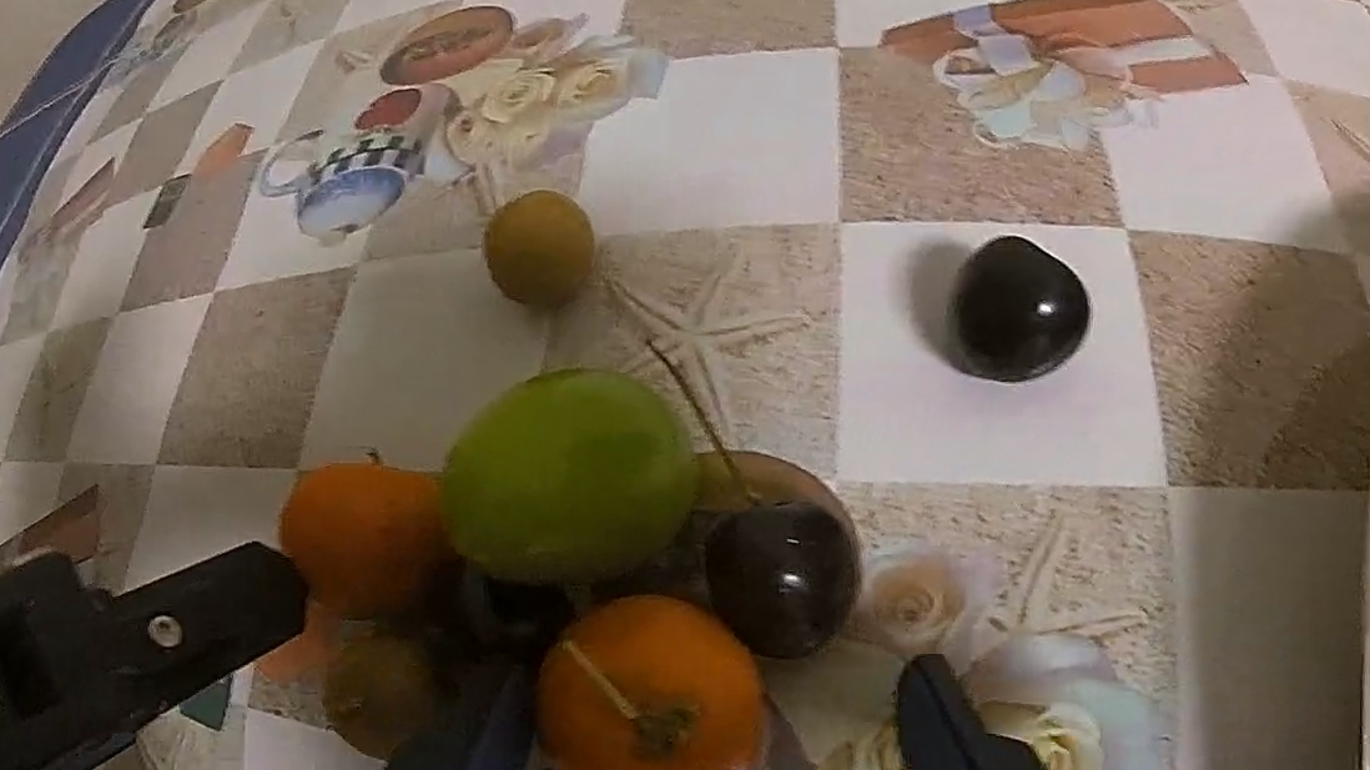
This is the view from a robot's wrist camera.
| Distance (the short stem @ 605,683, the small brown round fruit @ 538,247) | 0.098 meters |
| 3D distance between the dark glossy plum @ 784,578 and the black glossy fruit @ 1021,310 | 0.066 meters |
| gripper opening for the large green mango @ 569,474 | 0.042 meters |
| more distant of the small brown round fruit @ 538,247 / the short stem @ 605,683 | the small brown round fruit |
